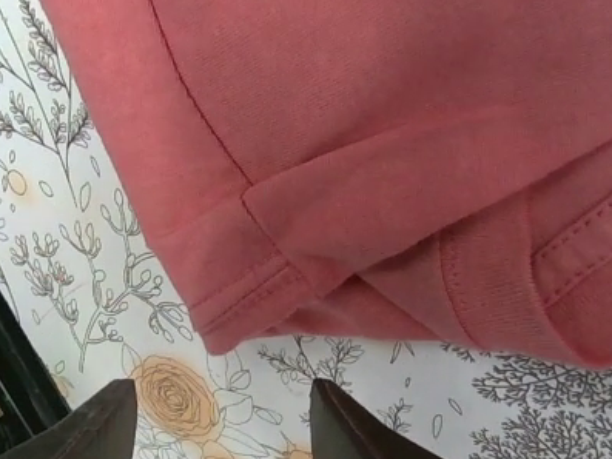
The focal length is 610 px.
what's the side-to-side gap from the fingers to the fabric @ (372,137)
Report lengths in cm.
right by 3.2
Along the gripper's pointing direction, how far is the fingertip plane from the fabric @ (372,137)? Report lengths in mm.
29
